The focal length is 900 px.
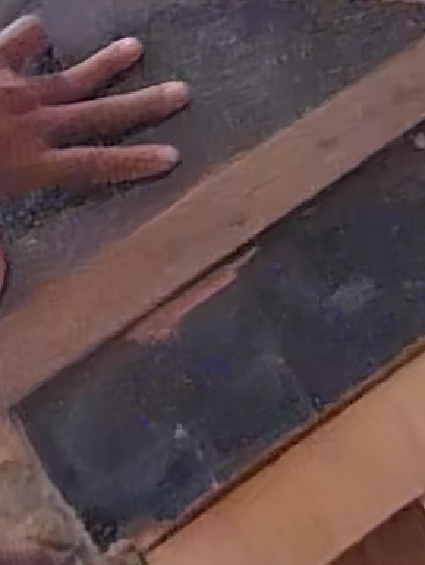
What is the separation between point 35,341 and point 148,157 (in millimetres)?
118

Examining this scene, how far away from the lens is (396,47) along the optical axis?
0.509m

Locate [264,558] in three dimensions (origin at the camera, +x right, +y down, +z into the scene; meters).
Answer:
(0.026, 0.137, 0.467)

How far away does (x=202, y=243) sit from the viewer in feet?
1.615

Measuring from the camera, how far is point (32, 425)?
0.474 metres

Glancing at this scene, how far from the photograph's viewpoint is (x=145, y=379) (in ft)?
1.581

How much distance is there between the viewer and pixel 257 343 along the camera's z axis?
0.484m

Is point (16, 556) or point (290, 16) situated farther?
point (290, 16)

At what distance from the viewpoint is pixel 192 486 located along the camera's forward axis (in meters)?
0.469

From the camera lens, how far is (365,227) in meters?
0.492

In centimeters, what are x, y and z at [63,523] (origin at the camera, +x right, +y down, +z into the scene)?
(-7.4, 11.9, 46.2)

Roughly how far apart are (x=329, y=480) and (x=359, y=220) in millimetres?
138

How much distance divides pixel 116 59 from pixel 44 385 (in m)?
0.188

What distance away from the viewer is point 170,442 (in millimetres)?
474

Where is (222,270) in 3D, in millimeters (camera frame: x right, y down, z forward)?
(5, -7, 491)

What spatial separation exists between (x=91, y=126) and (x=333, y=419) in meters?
0.204

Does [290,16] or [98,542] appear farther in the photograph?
[290,16]

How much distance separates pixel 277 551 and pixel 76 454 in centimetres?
11.2

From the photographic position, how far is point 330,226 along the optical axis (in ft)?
1.615

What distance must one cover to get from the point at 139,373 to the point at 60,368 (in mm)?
42

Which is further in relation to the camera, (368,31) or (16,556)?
(368,31)
